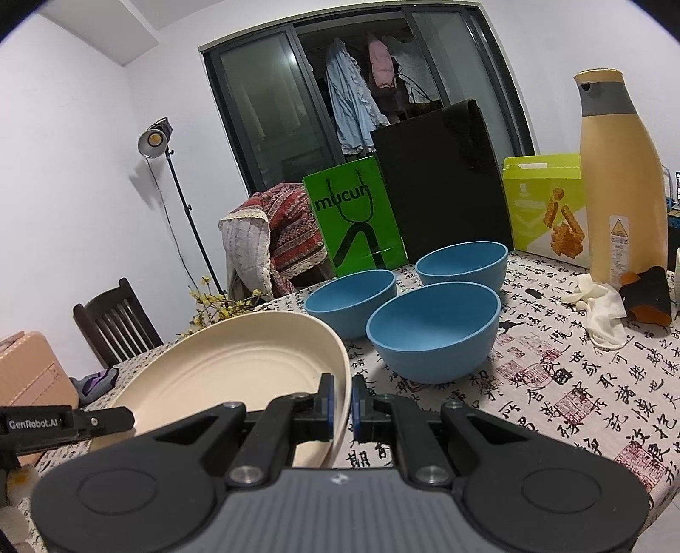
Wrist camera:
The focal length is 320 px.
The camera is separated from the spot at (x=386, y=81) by 223.5 cm.
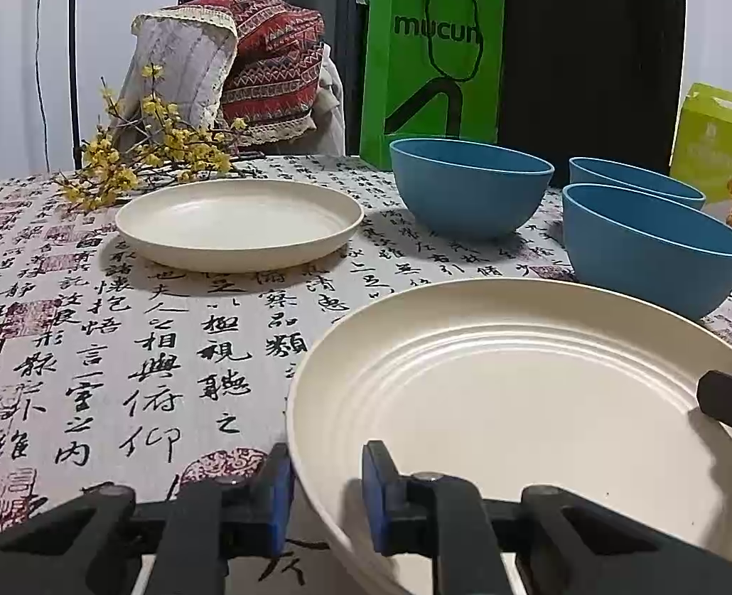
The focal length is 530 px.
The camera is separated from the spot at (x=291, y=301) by 33.6 cm.
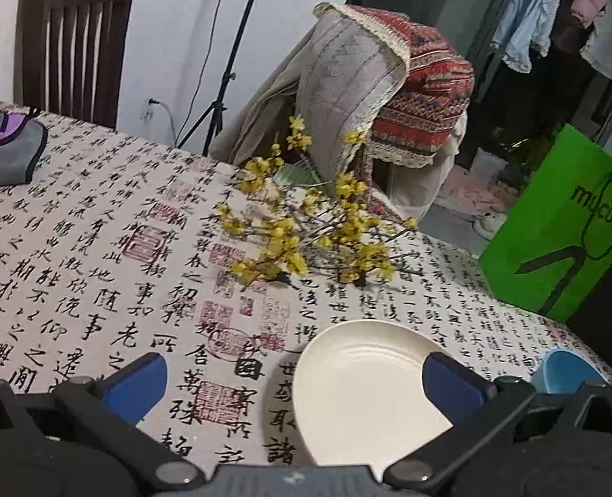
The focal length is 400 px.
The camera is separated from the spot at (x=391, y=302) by 45.7 cm.
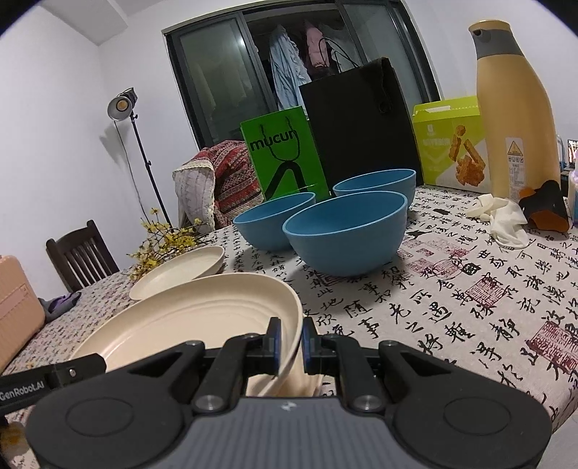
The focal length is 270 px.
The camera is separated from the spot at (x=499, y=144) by 29.2 cm.
